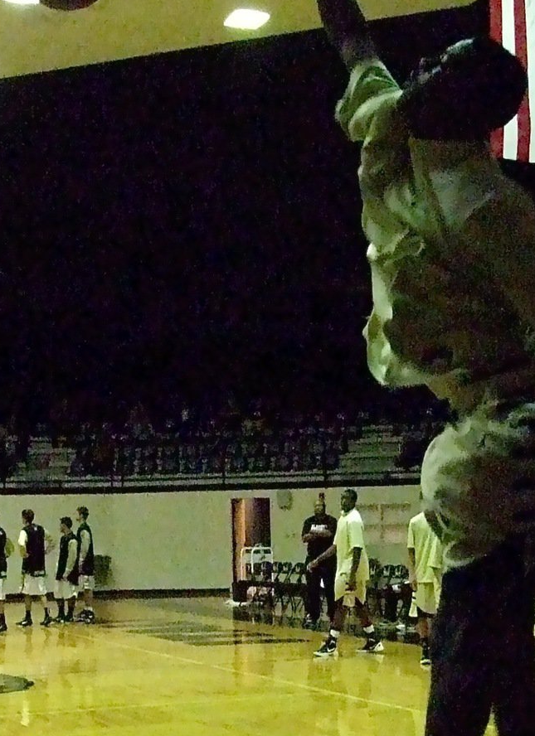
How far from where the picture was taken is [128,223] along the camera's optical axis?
14657 mm

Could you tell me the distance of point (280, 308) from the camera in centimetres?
2052

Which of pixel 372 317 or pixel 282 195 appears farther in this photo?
pixel 282 195

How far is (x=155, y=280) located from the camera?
17436mm

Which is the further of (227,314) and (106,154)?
(227,314)

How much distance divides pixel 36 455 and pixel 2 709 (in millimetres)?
16596

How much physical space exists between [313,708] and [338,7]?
6222mm

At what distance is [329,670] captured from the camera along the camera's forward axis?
1018cm

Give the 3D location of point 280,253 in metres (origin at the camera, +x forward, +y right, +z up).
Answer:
(15.98, 0.18, 1.53)

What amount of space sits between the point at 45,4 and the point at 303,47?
581 centimetres

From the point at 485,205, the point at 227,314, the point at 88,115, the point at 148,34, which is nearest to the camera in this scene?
the point at 485,205

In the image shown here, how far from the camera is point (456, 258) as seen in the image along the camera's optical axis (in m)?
1.94

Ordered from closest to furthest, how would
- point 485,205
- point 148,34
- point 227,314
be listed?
1. point 485,205
2. point 148,34
3. point 227,314

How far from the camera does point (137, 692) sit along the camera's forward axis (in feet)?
29.0

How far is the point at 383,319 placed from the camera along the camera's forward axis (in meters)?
2.04

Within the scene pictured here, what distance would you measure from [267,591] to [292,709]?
37.1 ft

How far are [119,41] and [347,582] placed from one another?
212 inches

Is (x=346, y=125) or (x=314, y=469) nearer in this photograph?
(x=346, y=125)

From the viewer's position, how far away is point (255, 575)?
2018 centimetres

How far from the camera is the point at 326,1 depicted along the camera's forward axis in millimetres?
2287

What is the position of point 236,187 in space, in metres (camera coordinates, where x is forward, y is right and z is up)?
(13.60, -0.35, 2.04)

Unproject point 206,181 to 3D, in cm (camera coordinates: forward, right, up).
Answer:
(1345, -69, 209)

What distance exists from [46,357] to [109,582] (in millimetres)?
4588
